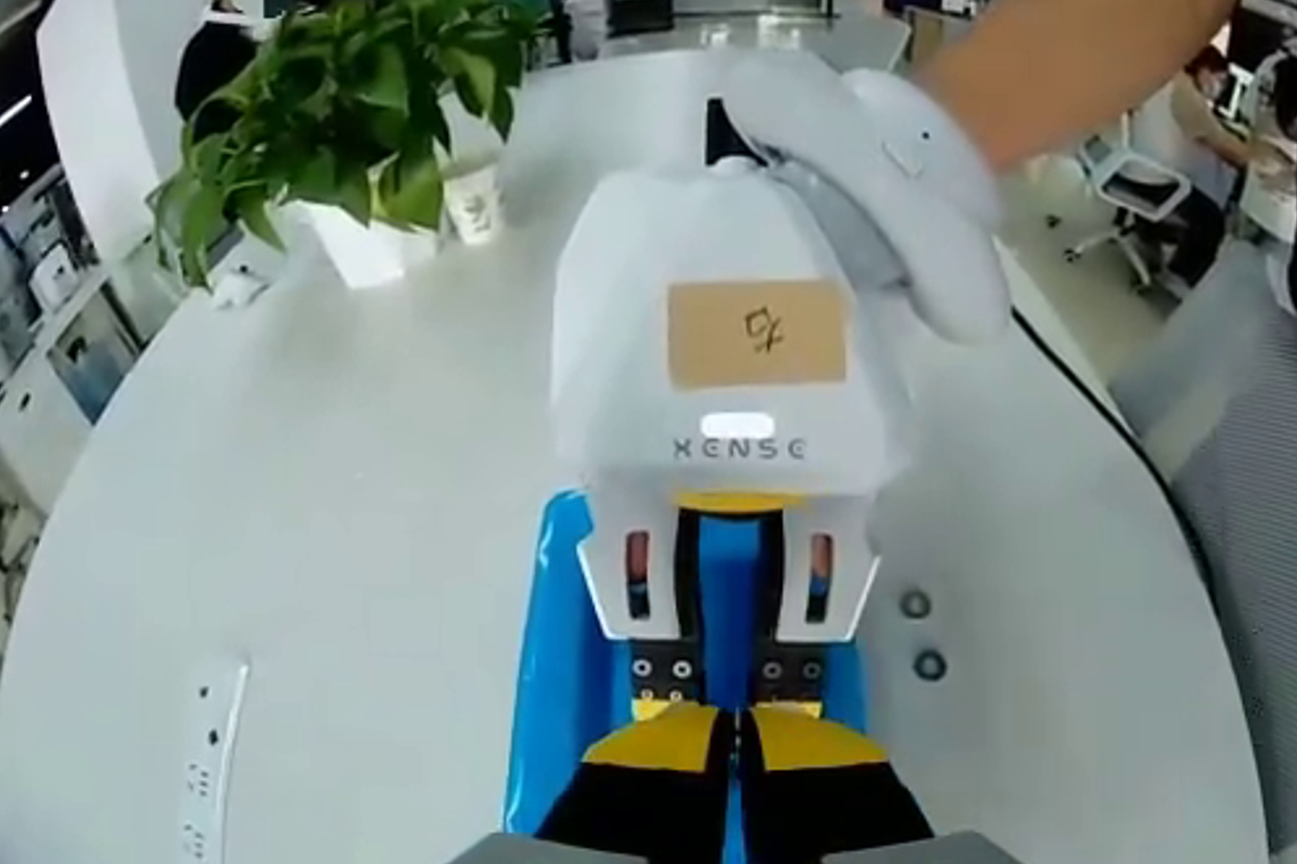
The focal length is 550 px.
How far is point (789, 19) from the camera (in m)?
4.20
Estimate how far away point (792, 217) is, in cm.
7.6
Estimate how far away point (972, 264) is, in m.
0.07
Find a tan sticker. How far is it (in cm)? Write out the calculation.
Location: (734, 332)
Edges: (668, 336), (843, 331)
Apparent span = sqrt((843 - 668)**2 + (336 - 331)**2) = 175 px
Actual span ~ 2.4 cm
Distance = focal length * actual span / apparent span = 550 * 2.4 / 175 = 7.5 cm
